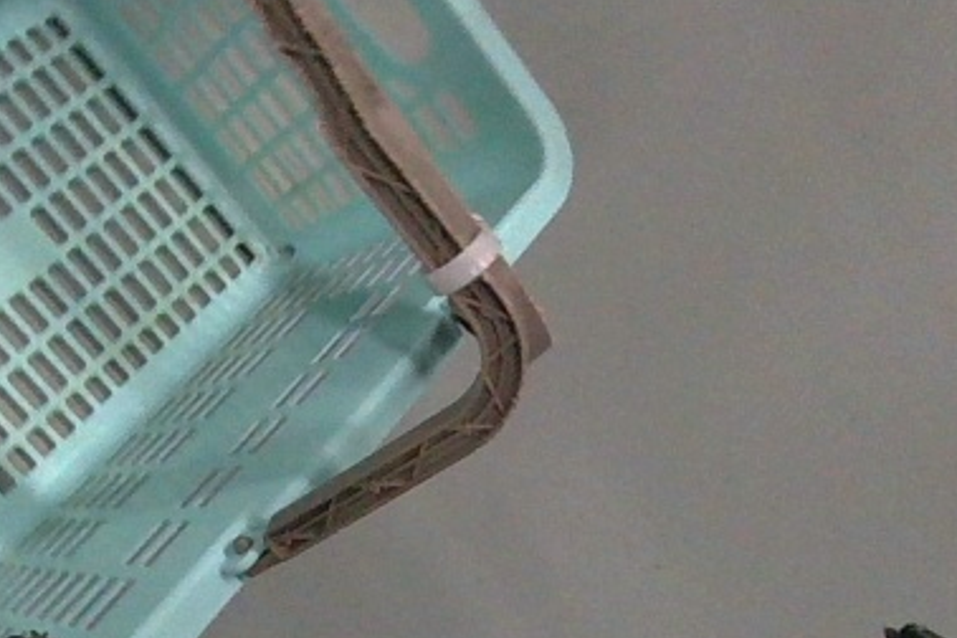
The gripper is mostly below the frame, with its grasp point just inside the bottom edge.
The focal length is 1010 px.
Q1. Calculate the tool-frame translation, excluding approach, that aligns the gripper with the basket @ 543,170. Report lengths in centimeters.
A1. right 7.0 centimeters / down 4.7 centimeters

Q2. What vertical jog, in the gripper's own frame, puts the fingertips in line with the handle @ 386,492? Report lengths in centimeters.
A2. down 9.2 centimeters

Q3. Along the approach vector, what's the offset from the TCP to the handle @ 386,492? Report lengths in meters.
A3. 0.171 meters

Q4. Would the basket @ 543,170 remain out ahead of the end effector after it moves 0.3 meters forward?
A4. yes

